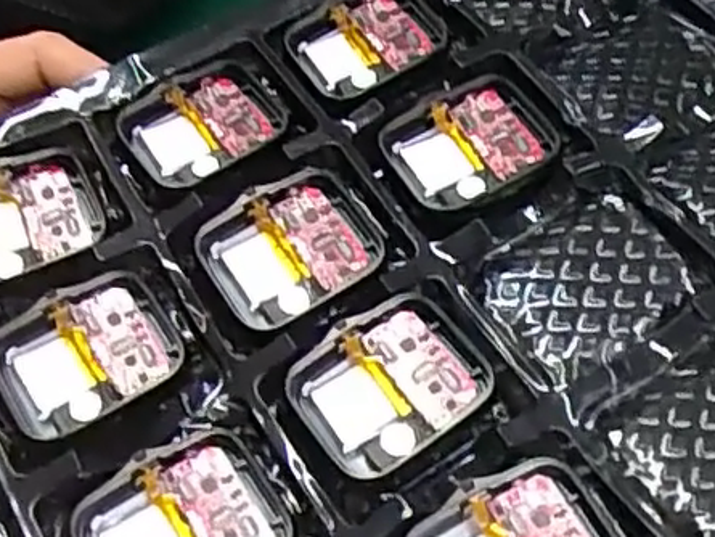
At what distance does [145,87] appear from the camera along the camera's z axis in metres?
0.291

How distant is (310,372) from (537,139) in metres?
0.091

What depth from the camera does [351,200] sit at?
26.4 centimetres

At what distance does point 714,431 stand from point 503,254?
6.7 cm

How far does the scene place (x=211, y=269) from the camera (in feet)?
0.843

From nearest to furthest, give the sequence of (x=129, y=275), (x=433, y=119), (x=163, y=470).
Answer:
(x=163, y=470) → (x=129, y=275) → (x=433, y=119)

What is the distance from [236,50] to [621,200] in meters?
0.120

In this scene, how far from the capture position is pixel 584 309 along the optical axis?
0.248 m

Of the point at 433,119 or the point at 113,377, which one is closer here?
the point at 113,377

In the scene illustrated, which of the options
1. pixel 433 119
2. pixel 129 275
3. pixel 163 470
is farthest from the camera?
pixel 433 119

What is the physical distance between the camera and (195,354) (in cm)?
24.6

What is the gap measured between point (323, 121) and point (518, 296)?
7.5 centimetres

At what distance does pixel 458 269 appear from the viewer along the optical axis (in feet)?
0.831

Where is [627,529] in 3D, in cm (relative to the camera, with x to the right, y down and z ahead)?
(5.8, 5.6, 21.5)

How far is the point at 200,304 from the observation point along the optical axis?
0.252 metres

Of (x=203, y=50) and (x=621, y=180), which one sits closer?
(x=621, y=180)

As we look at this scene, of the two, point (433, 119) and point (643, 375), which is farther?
point (433, 119)

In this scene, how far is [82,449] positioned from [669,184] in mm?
163

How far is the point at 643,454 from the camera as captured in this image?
0.226 m

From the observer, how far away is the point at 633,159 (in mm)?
266

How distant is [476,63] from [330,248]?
74 mm

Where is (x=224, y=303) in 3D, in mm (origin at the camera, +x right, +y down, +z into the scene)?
(-34, 9, 252)

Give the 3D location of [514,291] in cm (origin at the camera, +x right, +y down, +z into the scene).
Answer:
(4.0, 0.6, 25.3)
